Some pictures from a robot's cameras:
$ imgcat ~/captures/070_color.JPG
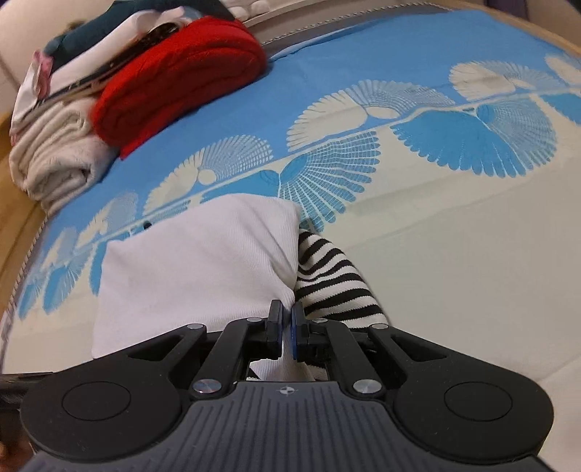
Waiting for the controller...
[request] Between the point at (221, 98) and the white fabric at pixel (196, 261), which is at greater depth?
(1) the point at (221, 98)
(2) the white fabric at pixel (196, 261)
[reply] 1
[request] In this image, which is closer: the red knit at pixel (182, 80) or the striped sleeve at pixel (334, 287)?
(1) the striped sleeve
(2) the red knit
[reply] 1
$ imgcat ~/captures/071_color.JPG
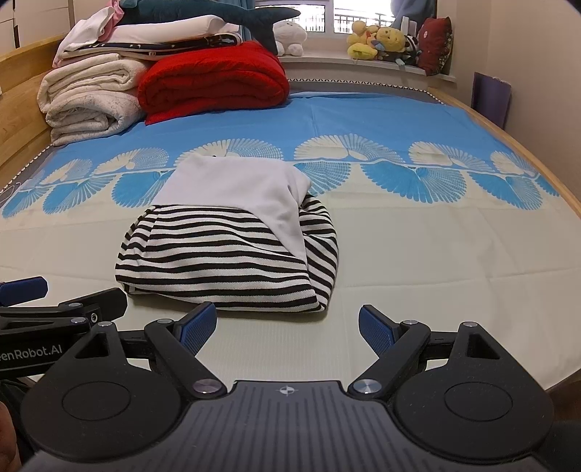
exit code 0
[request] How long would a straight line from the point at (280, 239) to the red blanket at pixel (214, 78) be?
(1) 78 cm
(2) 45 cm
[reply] 1
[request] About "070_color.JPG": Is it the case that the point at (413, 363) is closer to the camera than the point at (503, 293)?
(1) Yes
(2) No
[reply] 1
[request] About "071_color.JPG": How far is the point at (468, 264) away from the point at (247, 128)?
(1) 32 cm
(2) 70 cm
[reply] 2
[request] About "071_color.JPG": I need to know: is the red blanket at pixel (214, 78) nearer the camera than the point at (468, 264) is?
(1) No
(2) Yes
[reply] 1
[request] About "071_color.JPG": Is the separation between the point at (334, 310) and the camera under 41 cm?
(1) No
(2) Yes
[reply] 2
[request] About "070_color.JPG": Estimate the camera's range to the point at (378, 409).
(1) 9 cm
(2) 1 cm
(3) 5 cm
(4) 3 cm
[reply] 3
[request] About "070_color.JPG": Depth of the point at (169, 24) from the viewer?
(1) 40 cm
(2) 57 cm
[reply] 2
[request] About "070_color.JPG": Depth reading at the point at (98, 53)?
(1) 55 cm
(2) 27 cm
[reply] 1
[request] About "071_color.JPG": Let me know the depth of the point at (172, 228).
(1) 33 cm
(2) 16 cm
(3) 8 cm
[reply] 1
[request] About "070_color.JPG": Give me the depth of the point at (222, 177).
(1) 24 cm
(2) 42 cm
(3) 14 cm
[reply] 2
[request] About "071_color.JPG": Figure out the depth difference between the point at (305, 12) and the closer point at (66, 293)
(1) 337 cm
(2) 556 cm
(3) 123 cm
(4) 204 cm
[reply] 3
